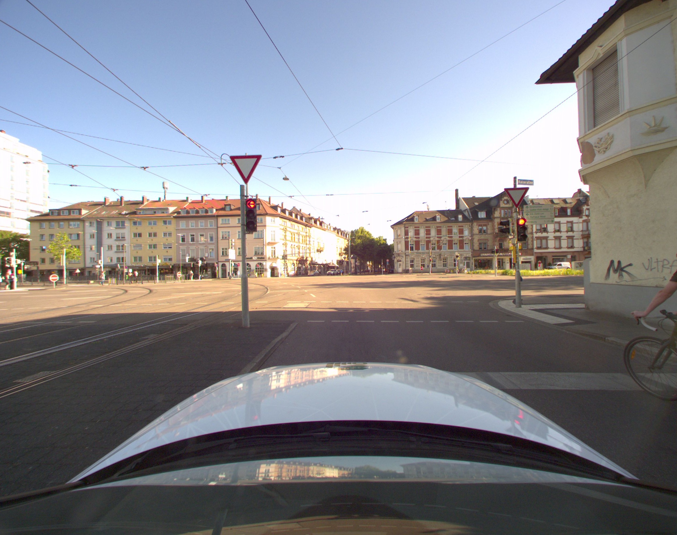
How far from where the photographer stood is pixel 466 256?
189 ft

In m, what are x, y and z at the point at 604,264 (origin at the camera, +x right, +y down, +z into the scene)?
(7.34, -0.05, 7.12)

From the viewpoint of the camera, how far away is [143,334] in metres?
5.66

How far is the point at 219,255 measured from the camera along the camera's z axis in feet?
191

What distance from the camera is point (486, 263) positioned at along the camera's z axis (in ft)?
194

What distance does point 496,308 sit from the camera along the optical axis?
8.88 metres

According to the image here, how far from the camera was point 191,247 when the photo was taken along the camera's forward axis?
58.3 meters

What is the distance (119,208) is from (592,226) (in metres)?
83.5

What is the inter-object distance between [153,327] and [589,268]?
12336 millimetres

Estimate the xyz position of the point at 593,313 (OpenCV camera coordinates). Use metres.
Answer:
(7.08, 1.33, 7.18)

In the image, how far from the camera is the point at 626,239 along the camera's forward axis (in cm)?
659

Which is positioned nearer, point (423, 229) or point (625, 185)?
point (625, 185)

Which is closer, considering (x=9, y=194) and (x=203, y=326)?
(x=203, y=326)

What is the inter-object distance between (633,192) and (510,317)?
424 cm

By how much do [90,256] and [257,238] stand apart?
38939mm

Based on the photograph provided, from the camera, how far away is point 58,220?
58.4m

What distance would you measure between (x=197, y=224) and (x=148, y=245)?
12.6 metres

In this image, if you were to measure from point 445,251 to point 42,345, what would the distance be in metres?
59.9

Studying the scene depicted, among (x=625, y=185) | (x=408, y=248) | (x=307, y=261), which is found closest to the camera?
(x=625, y=185)

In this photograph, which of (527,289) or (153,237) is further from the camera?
(153,237)

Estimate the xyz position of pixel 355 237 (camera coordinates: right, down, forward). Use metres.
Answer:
(3.33, -7.90, 70.01)

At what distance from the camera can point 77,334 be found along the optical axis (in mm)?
5737

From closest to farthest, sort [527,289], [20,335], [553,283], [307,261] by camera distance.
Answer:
[20,335], [527,289], [553,283], [307,261]
